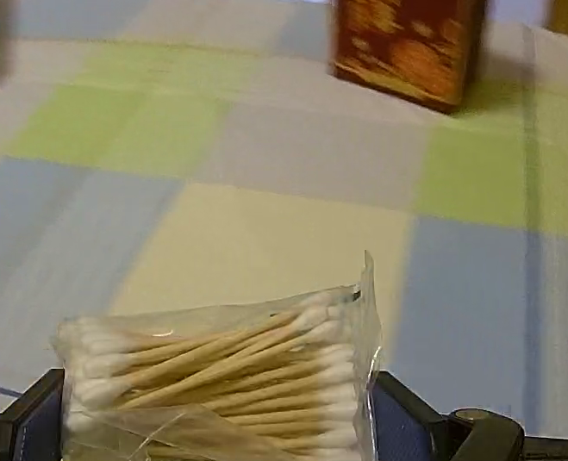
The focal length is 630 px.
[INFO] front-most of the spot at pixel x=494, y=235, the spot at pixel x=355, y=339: The spot at pixel x=355, y=339
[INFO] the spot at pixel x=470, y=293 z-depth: 33.9 cm
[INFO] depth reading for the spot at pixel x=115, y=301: 33.5 cm
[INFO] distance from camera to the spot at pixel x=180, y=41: 54.3 cm
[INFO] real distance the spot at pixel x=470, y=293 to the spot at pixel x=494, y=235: 5.0 cm
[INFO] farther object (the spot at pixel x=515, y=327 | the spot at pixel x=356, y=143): The spot at pixel x=356, y=143
